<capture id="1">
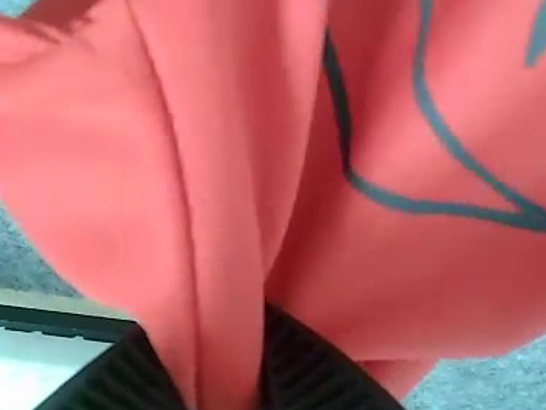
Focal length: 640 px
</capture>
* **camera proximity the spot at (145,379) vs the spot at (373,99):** spot at (145,379)
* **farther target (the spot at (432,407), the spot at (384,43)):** spot at (432,407)
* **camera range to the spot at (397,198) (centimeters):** 16.4
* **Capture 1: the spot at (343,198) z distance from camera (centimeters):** 16.1
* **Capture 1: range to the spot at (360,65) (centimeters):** 14.7
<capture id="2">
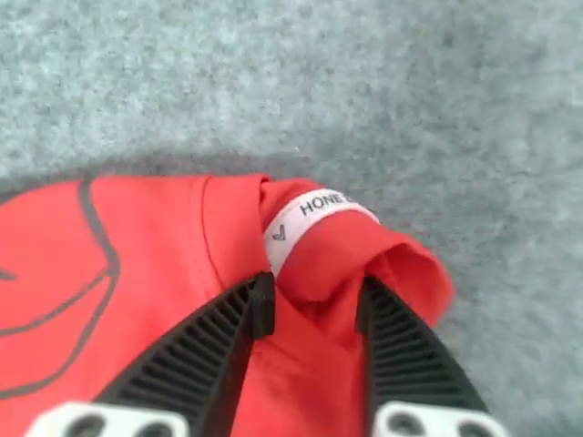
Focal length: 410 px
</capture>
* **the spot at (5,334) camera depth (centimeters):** 12.7
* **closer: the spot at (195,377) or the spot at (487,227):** spot at (195,377)
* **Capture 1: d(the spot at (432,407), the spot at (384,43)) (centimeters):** 14.7
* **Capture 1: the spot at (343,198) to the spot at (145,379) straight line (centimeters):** 7.5
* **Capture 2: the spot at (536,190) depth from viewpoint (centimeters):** 14.2
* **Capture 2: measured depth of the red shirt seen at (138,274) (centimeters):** 12.9
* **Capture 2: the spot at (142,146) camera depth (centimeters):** 13.8
